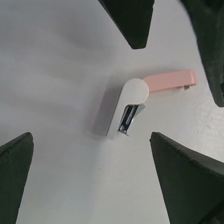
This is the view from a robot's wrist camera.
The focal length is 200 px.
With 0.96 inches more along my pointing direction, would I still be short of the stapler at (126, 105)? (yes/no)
yes
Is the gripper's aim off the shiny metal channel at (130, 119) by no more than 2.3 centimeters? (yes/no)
no
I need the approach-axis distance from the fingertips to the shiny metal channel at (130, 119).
about 44 millimeters
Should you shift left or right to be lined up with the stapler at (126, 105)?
right
